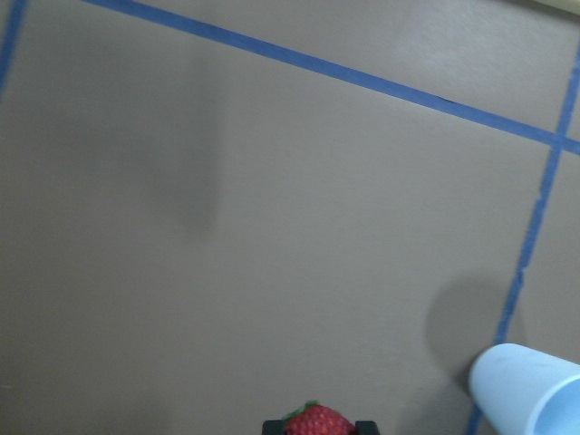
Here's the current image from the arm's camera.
**What's the straight distance from pixel <44, 365> over to pixel <426, 347> (centimetres)? Round it.**
approx. 28 cm

**Estimate the distance between the camera and pixel <426, 347>. I need it in centimetres. Round it.**
approx. 32 cm

**Along the viewing direction, how far away is pixel <356, 405> (centimetres)? Round it.**
approx. 32 cm

**How far is pixel <555, 354> from where the picture was taken (centimetres)? Round it.**
approx. 33 cm

**What's the camera's distance to pixel <106, 342> (centimetres)? Round it.**
approx. 30 cm

**From the camera's point of view, is pixel <149, 43> more than 10 cm away?**
yes

**How far away does pixel <178, 343> sit from the point where this was shot (centimetres)? Round it.**
approx. 30 cm

**how far apart pixel <149, 43> and pixel <106, 342>
I need it in centimetres. Round it.**
approx. 21 cm

